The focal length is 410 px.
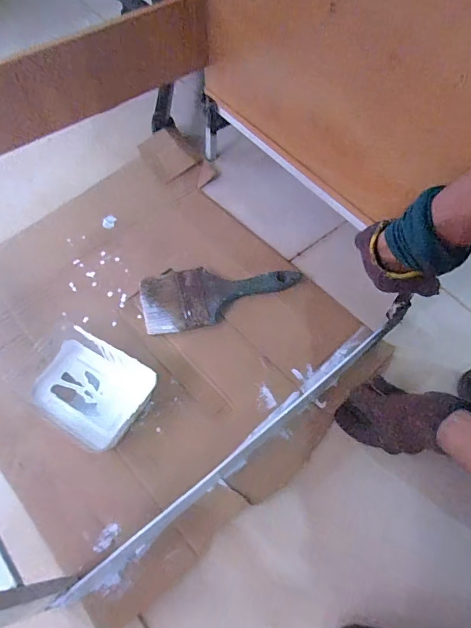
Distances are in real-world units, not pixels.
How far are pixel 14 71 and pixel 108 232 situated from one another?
261 mm

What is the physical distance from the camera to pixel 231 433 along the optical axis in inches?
20.97

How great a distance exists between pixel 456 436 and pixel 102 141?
73.4 cm

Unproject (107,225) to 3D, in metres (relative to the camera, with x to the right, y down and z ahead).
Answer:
(-0.219, -0.150, 0.693)

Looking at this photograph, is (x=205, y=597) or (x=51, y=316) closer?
(x=205, y=597)

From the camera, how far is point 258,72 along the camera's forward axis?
1.839 ft

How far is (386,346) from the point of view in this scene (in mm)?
587

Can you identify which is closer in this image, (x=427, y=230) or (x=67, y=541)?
(x=427, y=230)

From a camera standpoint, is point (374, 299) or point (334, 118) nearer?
point (334, 118)

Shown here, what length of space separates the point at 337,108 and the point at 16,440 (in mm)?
566

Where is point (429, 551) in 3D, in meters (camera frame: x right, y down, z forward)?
(0.217, 0.266, 0.455)

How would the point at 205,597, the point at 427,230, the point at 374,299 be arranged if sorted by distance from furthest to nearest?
the point at 374,299
the point at 205,597
the point at 427,230

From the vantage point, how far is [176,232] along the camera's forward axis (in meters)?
0.690

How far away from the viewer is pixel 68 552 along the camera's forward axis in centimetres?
46.0

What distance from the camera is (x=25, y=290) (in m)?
0.631

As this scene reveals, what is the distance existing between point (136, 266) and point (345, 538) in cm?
47.9

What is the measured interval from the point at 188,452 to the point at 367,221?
1.234ft

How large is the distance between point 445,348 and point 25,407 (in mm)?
585

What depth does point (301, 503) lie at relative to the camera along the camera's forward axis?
491mm

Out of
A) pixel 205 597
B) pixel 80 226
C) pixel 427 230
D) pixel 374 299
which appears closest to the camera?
pixel 427 230

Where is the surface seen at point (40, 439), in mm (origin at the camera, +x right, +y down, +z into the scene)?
(-248, 160, 517)

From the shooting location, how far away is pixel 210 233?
68.7 centimetres

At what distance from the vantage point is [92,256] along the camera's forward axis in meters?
0.666
